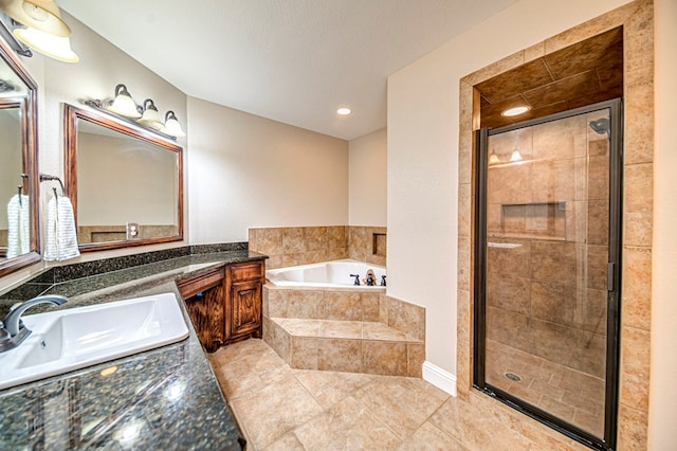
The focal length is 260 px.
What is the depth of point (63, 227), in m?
1.506
